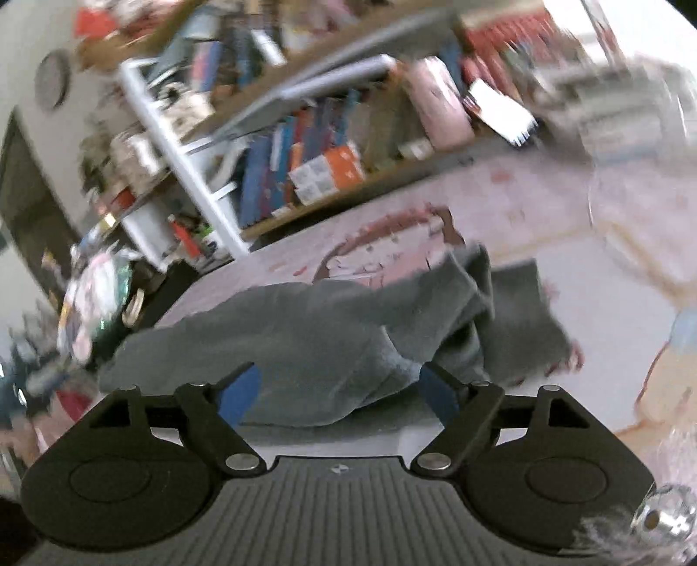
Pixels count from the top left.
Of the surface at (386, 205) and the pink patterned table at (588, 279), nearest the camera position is the pink patterned table at (588, 279).
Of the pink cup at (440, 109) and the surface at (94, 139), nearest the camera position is the pink cup at (440, 109).
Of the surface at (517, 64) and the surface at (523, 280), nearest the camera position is the surface at (523, 280).
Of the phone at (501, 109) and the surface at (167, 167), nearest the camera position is the phone at (501, 109).
